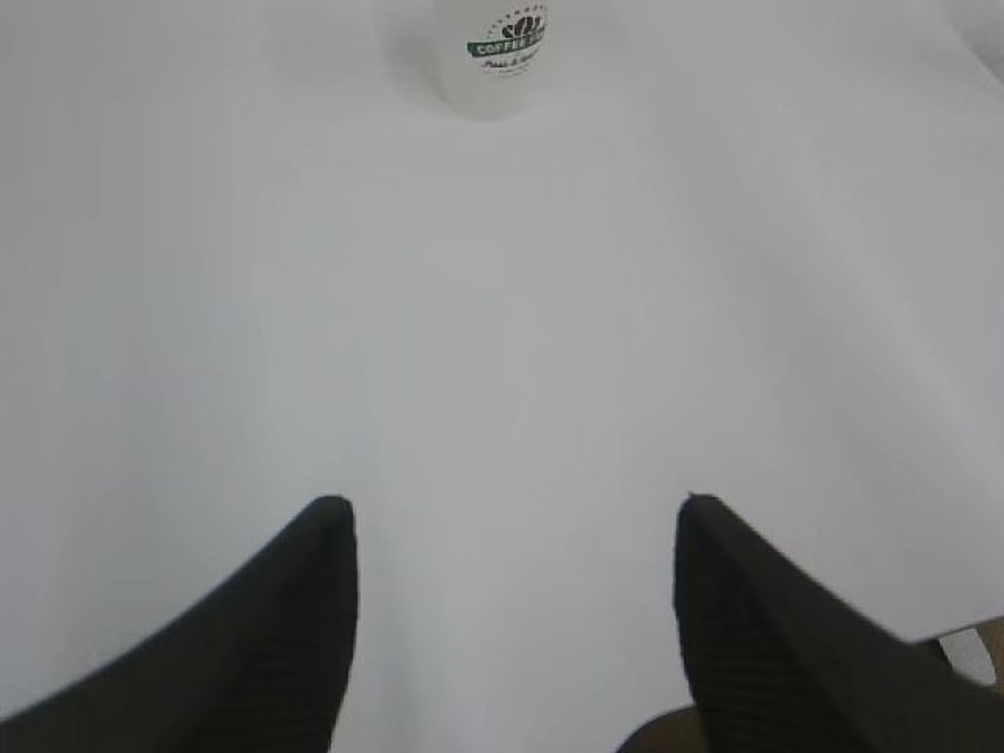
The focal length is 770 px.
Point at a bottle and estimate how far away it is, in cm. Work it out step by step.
Location: (490, 40)
Endpoints: (440, 59), (535, 59)
Apparent size = 535 − 440 = 95 px
Physical size ≈ 5.9 cm
Depth = focal length × physical size / apparent size = 770 × 5.9 / 95 = 47.8 cm
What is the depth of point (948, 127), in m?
0.538
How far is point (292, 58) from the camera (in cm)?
52.7
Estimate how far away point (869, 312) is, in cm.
44.4
